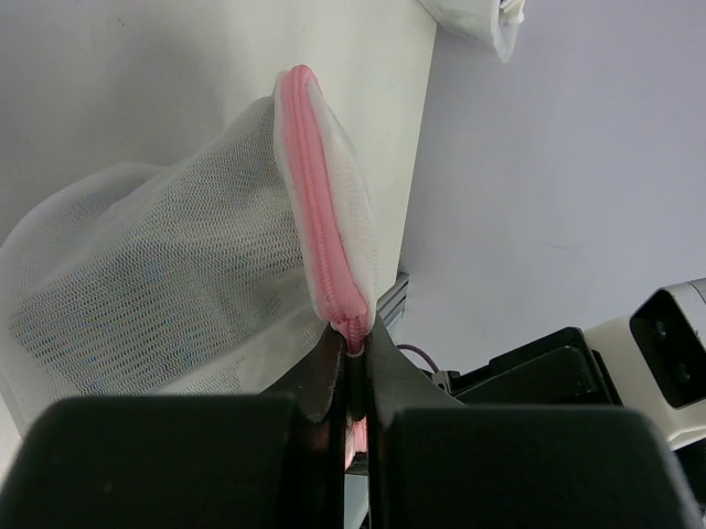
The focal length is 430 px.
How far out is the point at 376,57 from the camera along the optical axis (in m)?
0.442

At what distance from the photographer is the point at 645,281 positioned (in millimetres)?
649

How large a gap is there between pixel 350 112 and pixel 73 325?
0.336 m

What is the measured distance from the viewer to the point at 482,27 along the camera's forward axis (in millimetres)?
469

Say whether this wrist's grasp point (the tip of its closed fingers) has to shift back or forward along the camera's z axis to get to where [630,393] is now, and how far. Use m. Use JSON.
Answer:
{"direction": "forward", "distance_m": 0.041}

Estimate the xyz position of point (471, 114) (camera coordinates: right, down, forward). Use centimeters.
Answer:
(17.7, -24.1, 68.1)

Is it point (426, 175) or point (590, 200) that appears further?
point (426, 175)

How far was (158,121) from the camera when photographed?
0.717ft

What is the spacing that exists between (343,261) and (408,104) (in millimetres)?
508

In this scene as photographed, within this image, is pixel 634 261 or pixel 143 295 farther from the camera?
pixel 634 261

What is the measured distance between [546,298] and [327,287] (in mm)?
683

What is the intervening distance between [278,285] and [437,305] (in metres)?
0.677

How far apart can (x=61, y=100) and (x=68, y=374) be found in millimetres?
110

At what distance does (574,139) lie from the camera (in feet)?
2.086

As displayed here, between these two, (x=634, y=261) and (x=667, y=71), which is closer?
(x=667, y=71)

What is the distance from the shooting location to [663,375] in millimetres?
180

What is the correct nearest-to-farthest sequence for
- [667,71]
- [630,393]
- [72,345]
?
[72,345] → [630,393] → [667,71]

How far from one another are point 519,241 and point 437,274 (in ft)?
0.504

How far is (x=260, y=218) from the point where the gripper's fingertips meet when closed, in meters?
0.048

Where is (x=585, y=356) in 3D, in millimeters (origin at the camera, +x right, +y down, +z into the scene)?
(104, 41, 197)

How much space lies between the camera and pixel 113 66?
190 millimetres

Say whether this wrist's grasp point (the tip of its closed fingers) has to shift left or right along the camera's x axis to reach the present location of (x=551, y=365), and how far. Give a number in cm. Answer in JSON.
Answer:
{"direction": "right", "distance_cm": 8.8}

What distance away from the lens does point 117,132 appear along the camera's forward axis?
0.199 metres

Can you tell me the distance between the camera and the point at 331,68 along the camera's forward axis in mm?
364

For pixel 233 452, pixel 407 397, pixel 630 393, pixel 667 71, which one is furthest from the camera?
pixel 667 71

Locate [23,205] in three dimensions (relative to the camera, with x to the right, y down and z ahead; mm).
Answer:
(-134, -24, 170)

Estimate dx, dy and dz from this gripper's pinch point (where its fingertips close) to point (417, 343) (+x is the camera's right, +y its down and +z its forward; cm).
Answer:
(11.5, 13.2, 69.6)
